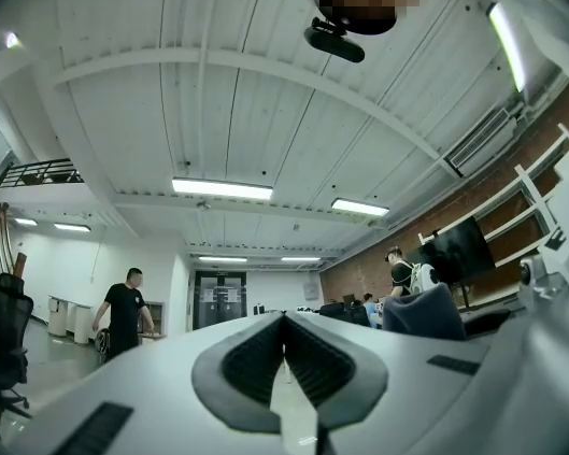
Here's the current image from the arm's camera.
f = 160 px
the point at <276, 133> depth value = 168 cm
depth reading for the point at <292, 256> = 454 cm
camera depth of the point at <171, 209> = 225 cm
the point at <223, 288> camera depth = 454 cm
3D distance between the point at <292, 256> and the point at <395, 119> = 385 cm
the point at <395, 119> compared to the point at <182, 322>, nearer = The point at <395, 119>
